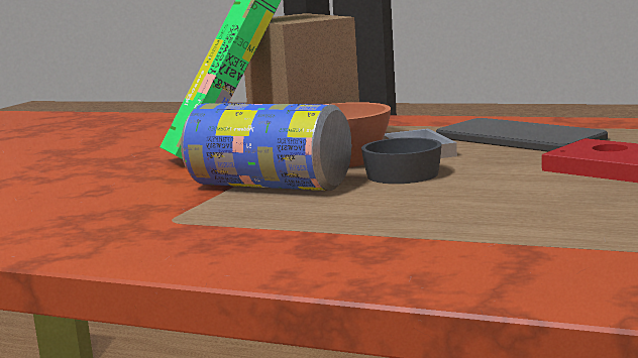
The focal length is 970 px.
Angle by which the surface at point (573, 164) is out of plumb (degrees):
0°
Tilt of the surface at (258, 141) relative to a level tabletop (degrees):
72°
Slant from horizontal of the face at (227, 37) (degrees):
55°
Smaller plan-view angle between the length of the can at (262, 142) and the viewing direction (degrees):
64°
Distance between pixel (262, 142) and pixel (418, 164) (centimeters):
12 centimetres
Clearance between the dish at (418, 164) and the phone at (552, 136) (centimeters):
9 centimetres
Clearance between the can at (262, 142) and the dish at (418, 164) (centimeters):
1 centimetre
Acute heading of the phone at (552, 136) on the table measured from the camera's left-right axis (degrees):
47°
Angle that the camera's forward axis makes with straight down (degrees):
76°
